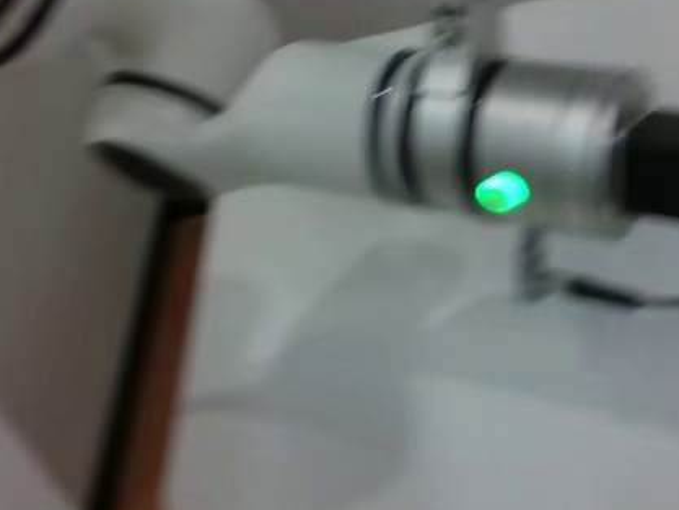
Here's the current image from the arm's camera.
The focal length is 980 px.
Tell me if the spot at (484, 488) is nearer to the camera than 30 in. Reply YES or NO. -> YES
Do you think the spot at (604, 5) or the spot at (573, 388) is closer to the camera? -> Pretty sure it's the spot at (573, 388).
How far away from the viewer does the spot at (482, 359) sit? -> Close to 17.2 in.
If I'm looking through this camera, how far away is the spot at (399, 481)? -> It's 15.6 in away.
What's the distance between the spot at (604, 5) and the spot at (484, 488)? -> I get 14.2 in.
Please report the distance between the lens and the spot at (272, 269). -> Around 20.6 in.
